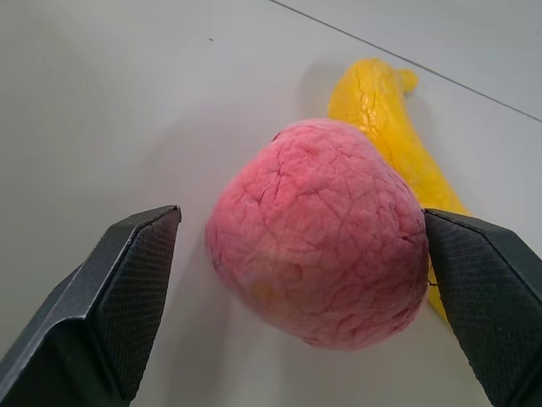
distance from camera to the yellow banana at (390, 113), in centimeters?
15.8 centimeters

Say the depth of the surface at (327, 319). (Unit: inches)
3.1 inches

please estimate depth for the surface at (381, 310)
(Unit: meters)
0.080 meters

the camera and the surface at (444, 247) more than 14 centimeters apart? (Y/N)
N

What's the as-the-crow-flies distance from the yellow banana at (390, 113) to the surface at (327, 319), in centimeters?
11.1 centimeters

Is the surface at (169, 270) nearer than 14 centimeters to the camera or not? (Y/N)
Y

